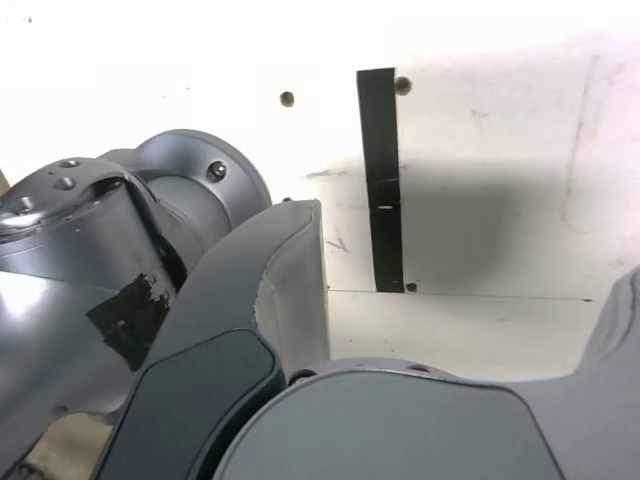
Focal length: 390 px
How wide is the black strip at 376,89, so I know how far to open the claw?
0.8 inches.
